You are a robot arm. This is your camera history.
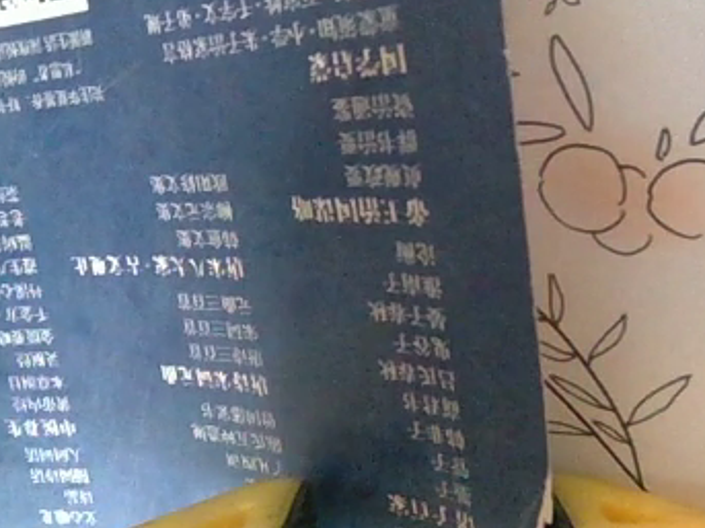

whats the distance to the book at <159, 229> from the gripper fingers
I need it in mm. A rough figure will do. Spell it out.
Forty-five millimetres
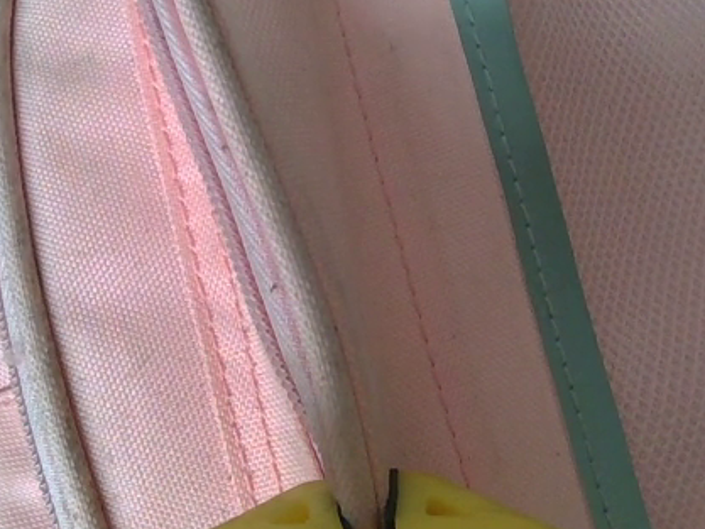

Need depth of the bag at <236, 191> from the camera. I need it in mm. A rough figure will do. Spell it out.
Eighty-nine millimetres
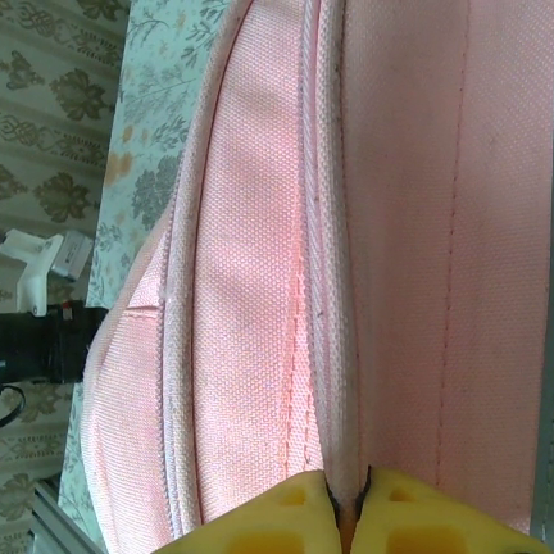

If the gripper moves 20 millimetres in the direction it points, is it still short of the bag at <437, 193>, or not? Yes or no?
Yes
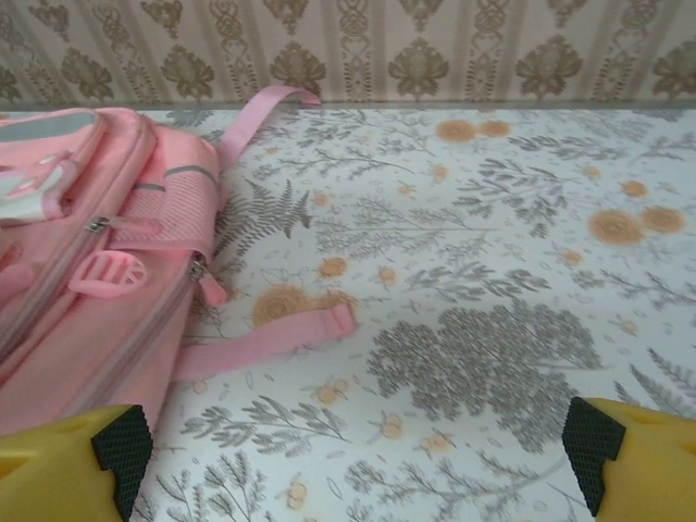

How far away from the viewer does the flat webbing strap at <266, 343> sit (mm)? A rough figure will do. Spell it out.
Three hundred seven millimetres
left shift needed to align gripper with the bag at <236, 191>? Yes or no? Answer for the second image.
Yes
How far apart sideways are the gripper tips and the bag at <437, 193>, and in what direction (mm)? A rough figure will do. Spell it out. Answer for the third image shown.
Twenty-two millimetres to the right
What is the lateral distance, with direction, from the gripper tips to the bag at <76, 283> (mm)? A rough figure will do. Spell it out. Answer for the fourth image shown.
One hundred sixty-eight millimetres to the left
